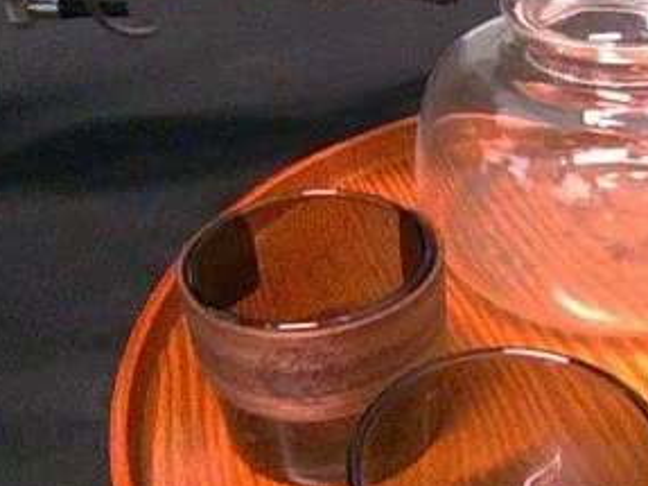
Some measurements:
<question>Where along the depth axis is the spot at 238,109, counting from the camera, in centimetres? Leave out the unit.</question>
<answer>47.3</answer>
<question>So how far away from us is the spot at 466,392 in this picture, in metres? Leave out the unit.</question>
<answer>0.203</answer>
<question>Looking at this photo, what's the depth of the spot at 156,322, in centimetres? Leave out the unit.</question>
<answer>30.5</answer>
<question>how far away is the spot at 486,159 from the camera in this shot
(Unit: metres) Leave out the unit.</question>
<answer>0.279</answer>
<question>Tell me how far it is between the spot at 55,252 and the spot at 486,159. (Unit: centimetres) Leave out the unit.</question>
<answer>19.0</answer>
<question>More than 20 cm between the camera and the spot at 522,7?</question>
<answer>Yes.</answer>
